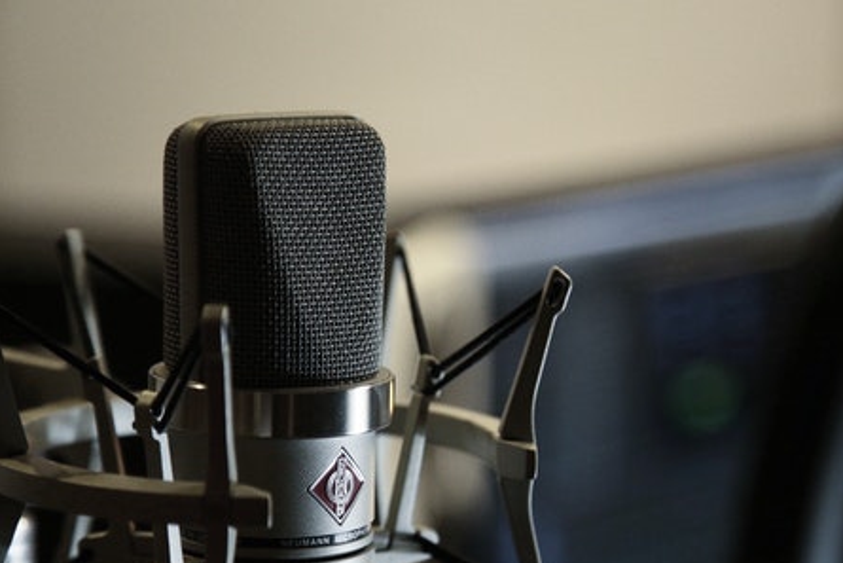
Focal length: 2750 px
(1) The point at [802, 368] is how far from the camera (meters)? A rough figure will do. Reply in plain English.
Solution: The camera sees the point at [802, 368] at a depth of 0.68 m.
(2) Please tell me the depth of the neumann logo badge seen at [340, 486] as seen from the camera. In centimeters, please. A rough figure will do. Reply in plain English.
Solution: From the viewpoint of this photo, the neumann logo badge seen at [340, 486] is 65 cm away.
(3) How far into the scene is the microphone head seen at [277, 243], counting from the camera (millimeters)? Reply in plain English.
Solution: The depth of the microphone head seen at [277, 243] is 644 mm.
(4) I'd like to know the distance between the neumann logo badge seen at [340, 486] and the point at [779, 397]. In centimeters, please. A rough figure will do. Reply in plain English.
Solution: The neumann logo badge seen at [340, 486] and the point at [779, 397] are 11 cm apart.
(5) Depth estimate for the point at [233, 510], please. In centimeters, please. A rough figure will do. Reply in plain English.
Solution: From the lens, the point at [233, 510] is about 60 cm away.
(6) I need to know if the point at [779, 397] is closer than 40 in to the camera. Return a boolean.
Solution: true
